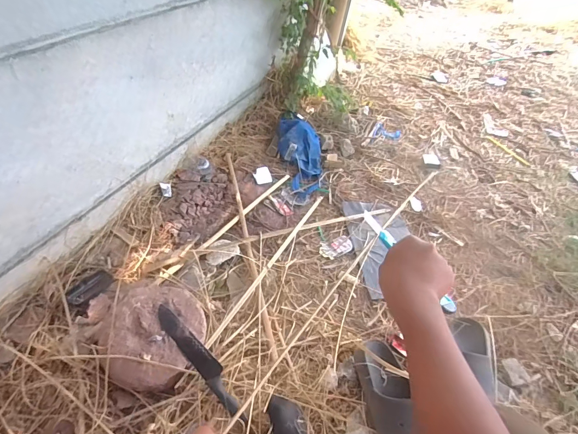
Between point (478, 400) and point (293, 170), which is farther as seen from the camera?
point (293, 170)

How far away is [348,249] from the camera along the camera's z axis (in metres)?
1.090

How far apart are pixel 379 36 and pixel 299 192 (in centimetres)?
165.4

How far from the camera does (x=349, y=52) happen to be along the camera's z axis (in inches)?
80.20

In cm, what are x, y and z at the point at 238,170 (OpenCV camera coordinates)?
(-18.3, -16.9, 126.1)

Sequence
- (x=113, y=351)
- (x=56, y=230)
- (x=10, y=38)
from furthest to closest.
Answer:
(x=56, y=230) > (x=113, y=351) > (x=10, y=38)

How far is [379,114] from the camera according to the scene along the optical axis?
1.681m

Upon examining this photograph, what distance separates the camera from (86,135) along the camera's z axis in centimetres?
80.7

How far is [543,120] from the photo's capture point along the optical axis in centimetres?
171.8

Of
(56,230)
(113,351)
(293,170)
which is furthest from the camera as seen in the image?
(293,170)

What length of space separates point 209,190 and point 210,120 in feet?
0.930

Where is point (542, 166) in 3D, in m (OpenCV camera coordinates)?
(1.058, -0.210, 1.462)

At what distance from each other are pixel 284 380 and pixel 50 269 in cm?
62.9

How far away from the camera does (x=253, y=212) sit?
115.0 cm

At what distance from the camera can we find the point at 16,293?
2.635 ft

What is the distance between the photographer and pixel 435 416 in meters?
0.310

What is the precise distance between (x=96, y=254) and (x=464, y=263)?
3.519ft

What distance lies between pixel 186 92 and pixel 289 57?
1.942ft

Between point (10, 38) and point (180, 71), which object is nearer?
point (10, 38)

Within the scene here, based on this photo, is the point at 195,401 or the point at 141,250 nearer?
the point at 195,401

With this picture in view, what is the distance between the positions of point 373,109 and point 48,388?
1.593m

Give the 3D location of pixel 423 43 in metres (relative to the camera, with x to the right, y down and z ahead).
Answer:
(0.905, -1.171, 2.349)

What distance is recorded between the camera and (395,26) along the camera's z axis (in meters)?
2.536
